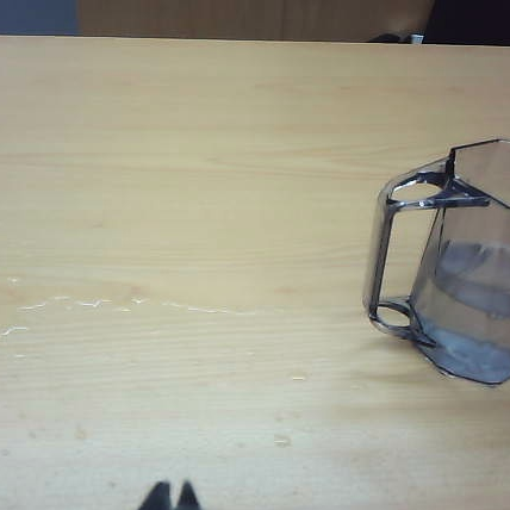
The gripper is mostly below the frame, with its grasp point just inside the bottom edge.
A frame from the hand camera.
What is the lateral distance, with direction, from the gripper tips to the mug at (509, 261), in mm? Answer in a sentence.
To be in line with the mug at (509, 261), the fingertips should slide 126 mm to the right.
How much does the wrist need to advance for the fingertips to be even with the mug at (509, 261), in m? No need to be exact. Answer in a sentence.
Depth-wise, along the approach, the mug at (509, 261) lies in front of the fingers by 0.14 m.
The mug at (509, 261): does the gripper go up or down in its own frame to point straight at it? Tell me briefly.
Shift down.
